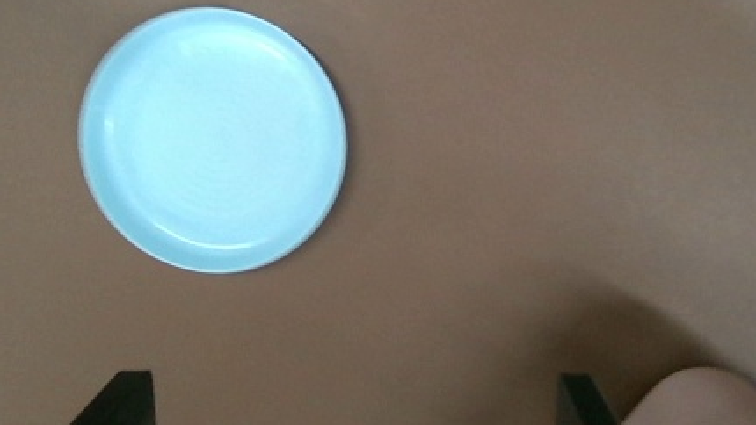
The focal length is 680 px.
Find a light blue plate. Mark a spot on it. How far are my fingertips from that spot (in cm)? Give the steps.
Where the fingertips would meet: at (354, 410), depth ≈ 16.4 cm
Light blue plate: at (210, 118), depth ≈ 48.4 cm
Ahead = object depth − fingertip depth = 48.4 − 16.4 = 32.0 cm
Right of the fingertips ≈ -12.3 cm
Down from the fingertips ≈ -8.7 cm
Straight-line distance = √(ahead² + right² + down²) = √(32.0² + (-12.3)² + (-8.7)²) = 35.4 cm
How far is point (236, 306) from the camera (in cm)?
50.7
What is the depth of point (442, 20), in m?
0.48
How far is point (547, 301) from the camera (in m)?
0.50
